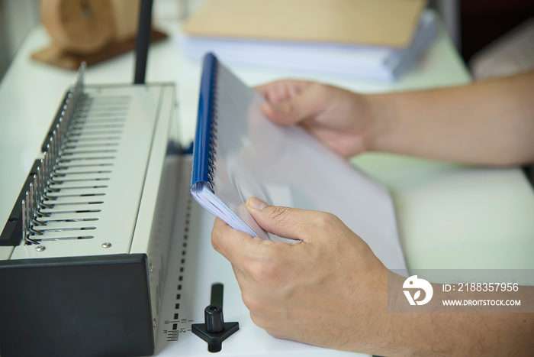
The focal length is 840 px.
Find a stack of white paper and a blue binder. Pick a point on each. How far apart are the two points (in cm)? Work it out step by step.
Stack of white paper: at (318, 53), depth ≈ 100.1 cm
Blue binder: at (278, 168), depth ≈ 67.2 cm
Offset across the image ≈ 15.0 cm
Depth offset = 100.1 - 67.2 = 32.9 cm
Distance = √(offset across the image² + depth offset²) = √(15.0² + 32.9²) = 36.2 cm
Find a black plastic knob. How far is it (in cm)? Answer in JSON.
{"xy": [214, 328], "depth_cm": 57.7}
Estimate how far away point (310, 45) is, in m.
1.01
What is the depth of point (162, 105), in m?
0.72
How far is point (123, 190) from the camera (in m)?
0.60
